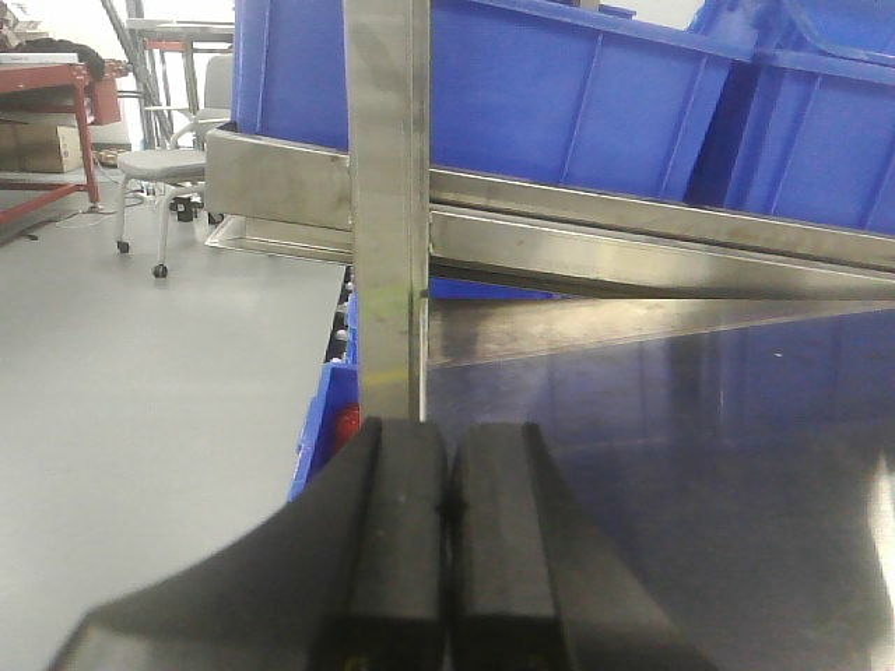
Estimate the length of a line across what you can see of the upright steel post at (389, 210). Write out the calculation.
Actual size ≈ 6.2 cm
Endpoints: (351, 210), (428, 210)
Size in the image = 428 − 351 = 77 px
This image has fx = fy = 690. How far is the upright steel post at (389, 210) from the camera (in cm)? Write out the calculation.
Depth = focal length × actual size / size in the image = 690 × 6.2 / 77 = 55.6 cm
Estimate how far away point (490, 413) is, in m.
0.401
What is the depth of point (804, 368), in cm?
48.0
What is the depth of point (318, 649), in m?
0.061
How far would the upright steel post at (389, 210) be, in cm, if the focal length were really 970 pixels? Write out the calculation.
Depth = focal length × actual size / size in the image = 970 × 6.2 / 77 = 78.1 cm
